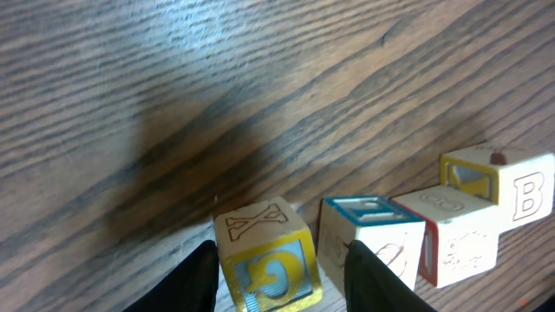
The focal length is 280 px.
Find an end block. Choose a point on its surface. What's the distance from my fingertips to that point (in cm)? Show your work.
Where the fingertips would meet: pixel (275, 256), depth ~ 9.5 cm
End block: pixel (264, 251), depth ~ 8.9 cm
Ahead = object depth - fingertip depth = 8.9 - 9.5 = -0.6 cm
Right of the fingertips ~ -0.4 cm
Down from the fingertips ~ -0.3 cm
Straight-line distance = sqrt(ahead**2 + right**2 + down**2) = sqrt((-0.6)**2 + (-0.4)**2 + (-0.3)**2) = 0.8 cm
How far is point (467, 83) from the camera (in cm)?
13.2
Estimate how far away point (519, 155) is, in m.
0.119
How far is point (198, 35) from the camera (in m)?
0.097
